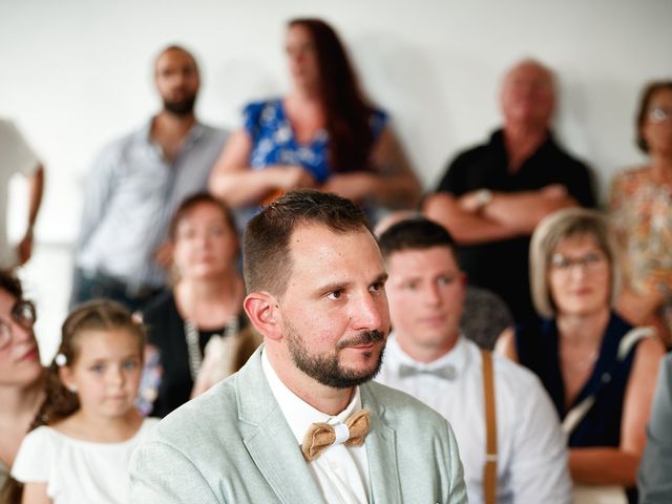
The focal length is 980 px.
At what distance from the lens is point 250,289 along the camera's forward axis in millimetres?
1809

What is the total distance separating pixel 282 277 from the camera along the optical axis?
5.63 ft

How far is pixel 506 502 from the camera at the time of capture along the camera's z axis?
2.66m

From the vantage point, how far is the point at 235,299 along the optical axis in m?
3.67

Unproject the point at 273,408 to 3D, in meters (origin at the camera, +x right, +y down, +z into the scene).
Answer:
(-0.11, 0.27, 1.70)

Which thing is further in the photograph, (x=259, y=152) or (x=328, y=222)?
(x=259, y=152)

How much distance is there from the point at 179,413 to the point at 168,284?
2.85m

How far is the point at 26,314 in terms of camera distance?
2.51 metres

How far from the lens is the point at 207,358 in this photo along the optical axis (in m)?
3.33

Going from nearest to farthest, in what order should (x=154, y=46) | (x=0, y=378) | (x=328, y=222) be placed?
(x=328, y=222) < (x=0, y=378) < (x=154, y=46)

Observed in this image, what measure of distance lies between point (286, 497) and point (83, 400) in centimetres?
95

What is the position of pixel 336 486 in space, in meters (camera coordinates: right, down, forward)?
(0.00, 0.41, 1.72)

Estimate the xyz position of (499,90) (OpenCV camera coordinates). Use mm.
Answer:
(794, -784, 4746)

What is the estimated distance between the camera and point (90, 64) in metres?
5.39

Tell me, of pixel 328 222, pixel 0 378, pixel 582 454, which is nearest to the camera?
pixel 328 222

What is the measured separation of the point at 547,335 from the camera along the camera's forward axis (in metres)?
3.27

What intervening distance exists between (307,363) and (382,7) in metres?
3.55

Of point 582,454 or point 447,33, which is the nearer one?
point 582,454

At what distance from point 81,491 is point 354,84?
283 centimetres

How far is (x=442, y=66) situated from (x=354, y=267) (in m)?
3.37

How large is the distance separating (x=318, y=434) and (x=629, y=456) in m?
1.61

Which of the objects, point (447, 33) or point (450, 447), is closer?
point (450, 447)

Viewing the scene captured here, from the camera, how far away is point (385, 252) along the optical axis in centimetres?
278
